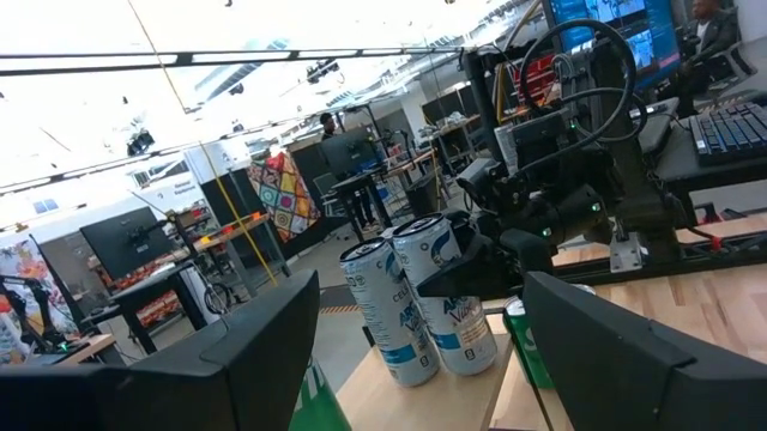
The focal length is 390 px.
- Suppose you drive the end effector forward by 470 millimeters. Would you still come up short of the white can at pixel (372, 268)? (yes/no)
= No.
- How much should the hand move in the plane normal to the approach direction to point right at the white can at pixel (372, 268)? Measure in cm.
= 2.6 left and 12.1 down
